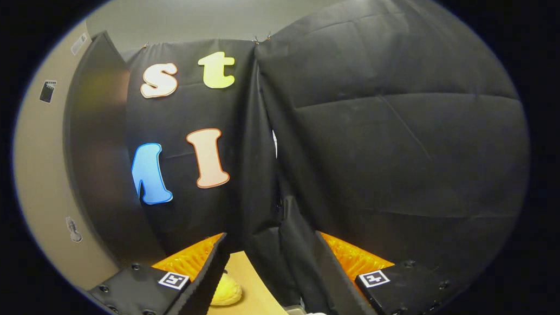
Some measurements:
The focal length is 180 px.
lens-to-point (155, 64) distance:
0.584 metres.
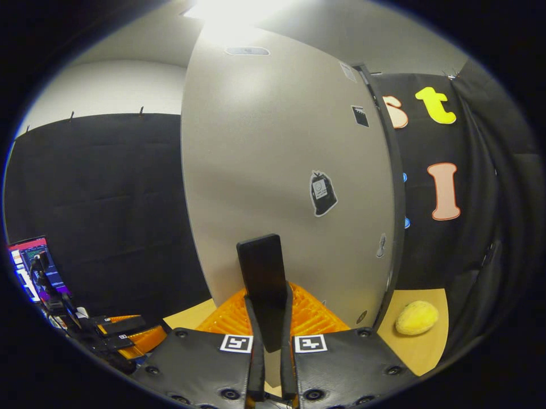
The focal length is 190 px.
lens-to-point (133, 211) distance:
0.757 metres.
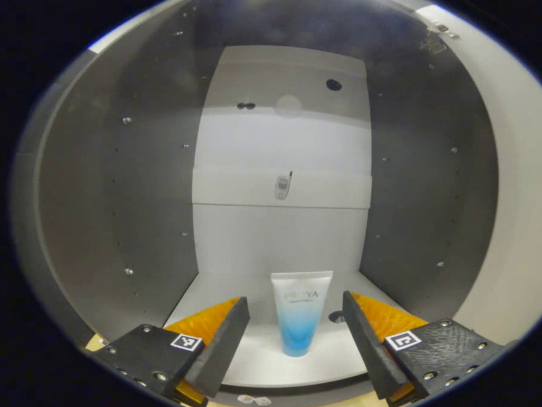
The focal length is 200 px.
lens-to-tube at pixel (300, 313) distance:
0.144 metres.
